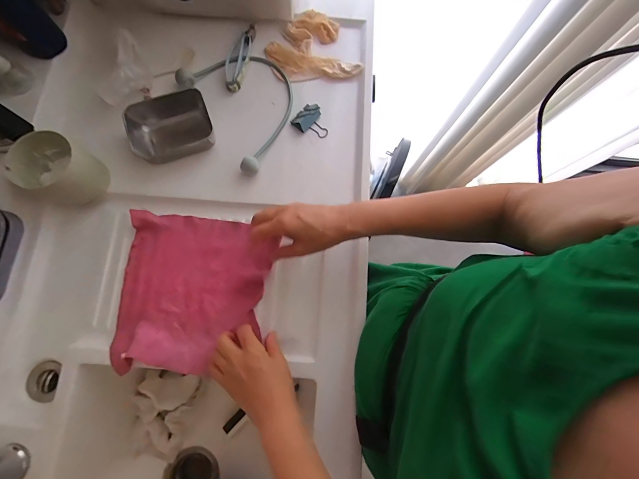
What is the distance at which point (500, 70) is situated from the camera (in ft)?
3.211

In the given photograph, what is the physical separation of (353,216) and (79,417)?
0.511 m

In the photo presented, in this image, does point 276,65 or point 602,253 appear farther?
point 276,65

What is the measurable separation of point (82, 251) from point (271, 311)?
0.352 metres

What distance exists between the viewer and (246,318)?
0.464m

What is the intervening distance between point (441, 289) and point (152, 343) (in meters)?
0.424

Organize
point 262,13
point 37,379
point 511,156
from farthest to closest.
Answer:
point 511,156 > point 262,13 > point 37,379

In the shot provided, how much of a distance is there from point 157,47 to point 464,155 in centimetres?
120.6

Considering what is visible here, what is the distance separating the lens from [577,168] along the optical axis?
1.352 m

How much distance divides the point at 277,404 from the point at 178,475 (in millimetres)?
470

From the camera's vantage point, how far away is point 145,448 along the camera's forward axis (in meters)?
0.569

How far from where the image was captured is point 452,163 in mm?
1368

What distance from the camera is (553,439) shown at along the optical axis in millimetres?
164

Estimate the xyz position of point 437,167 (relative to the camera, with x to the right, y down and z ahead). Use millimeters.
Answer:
(582, -354, 1420)

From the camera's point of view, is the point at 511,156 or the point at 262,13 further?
the point at 511,156

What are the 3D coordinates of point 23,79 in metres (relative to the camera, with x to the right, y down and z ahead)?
(-0.486, -0.264, 0.475)

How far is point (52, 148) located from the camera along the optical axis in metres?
0.465

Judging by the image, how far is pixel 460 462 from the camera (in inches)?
7.66

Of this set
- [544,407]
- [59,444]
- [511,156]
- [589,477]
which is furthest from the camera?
[511,156]

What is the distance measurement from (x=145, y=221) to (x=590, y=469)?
560 mm

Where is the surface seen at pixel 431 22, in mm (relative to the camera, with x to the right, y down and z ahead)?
(285, -550, 733)

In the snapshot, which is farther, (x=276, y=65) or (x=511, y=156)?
(x=511, y=156)

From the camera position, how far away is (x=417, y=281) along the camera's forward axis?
1.391 ft
